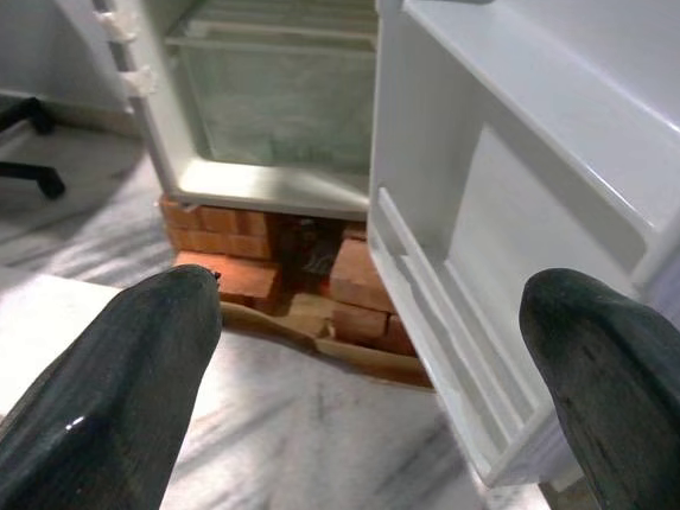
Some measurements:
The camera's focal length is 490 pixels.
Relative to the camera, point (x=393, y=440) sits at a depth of 77.9 cm.
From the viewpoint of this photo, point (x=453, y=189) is 52.5 cm away.
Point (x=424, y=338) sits 52.5 cm from the camera.
